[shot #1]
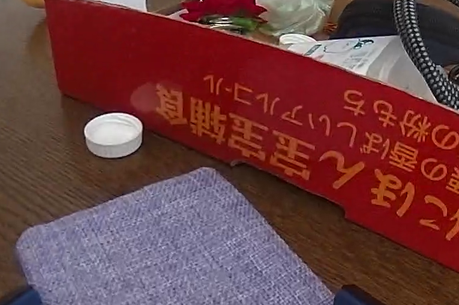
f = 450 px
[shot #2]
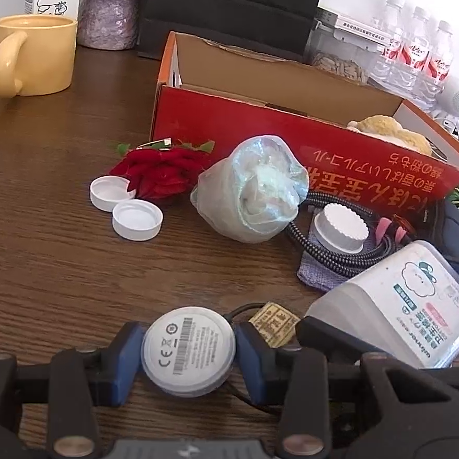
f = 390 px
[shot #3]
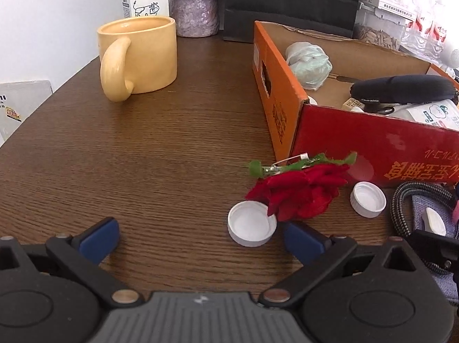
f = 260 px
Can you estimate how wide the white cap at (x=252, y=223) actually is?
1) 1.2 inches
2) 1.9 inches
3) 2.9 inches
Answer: 1
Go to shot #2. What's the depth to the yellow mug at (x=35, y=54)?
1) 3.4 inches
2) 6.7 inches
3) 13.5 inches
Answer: 3
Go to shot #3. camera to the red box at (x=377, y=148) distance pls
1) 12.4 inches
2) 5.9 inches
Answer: 2
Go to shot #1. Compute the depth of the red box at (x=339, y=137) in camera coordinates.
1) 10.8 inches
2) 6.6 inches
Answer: 2
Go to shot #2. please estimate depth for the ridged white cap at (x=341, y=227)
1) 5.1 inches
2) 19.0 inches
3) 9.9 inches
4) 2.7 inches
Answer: 3
